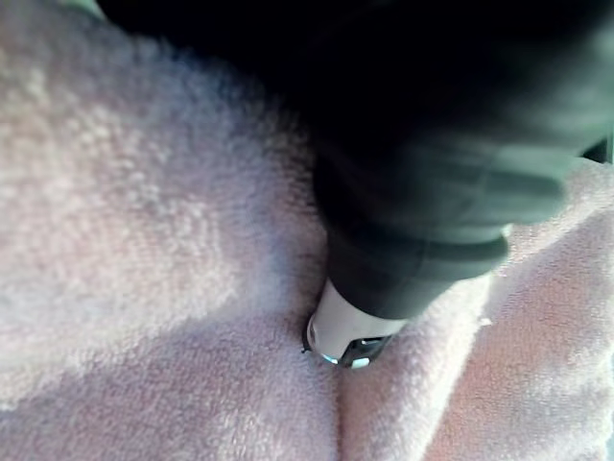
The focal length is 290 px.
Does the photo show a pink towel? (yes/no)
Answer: yes
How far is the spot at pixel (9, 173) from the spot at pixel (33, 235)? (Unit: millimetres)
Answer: 16
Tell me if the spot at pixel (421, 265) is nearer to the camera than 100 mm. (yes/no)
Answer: yes
